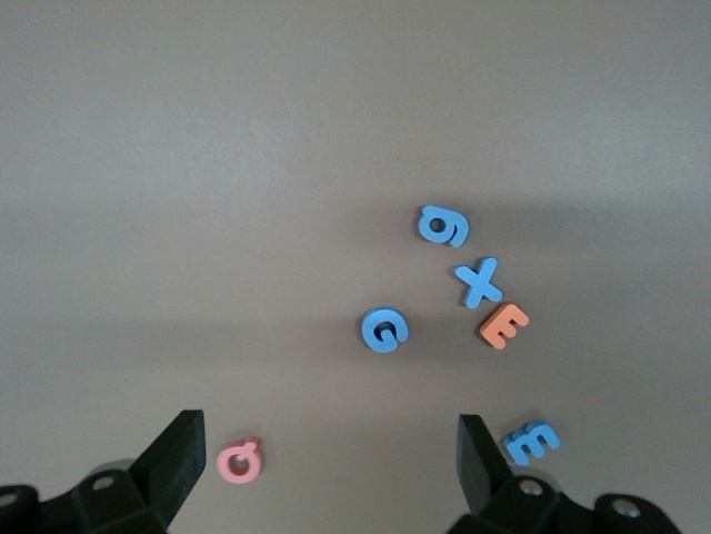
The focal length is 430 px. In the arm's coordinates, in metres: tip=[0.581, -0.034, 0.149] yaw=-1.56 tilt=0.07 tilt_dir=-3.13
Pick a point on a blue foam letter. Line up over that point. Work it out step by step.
Blue foam letter: pixel (456, 230)
Spot straight below the gripper: (345, 324)
Error right in the picture ~ 0.079 m
Error up in the picture ~ 0.067 m
Picture right, in the arm's axes = (cos(yaw), sin(yaw)) = (cos(-1.56), sin(-1.56)) = (0.011, -1.000)
Picture up, in the arm's axes = (-sin(yaw), cos(yaw)) = (1.000, 0.011)
Move = error right * picture right + error up * picture up = 0.079 * (0.011, -1.000) + 0.067 * (1.000, 0.011) = (0.068, -0.078) m
New position = tip + move = (0.581, -0.034) + (0.068, -0.078) = (0.649, -0.112) m
Length of the move = sqrt(0.068**2 + (-0.078)**2) = 0.103 m
Lined up before the move (within 0.02 m)? 0.103 >= 0.02, so no
